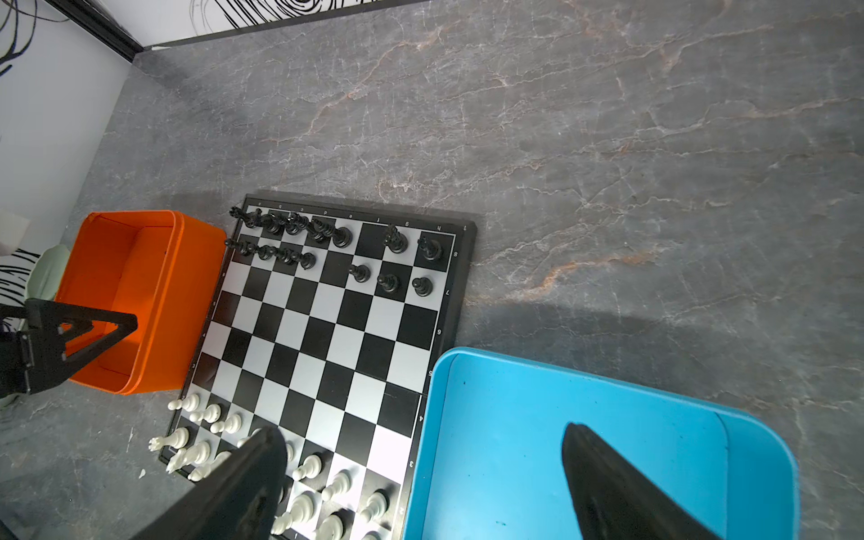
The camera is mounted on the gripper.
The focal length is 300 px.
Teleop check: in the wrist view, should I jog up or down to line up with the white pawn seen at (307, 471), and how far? 6.5 inches down
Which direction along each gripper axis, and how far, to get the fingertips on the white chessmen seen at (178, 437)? 9.5 inches left / 7.5 inches down / 5.5 inches forward
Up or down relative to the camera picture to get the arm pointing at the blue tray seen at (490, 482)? down
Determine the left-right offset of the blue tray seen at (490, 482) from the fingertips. 2.1 inches right
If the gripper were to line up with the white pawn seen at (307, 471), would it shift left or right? left
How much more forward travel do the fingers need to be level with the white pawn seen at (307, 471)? 3.6 inches
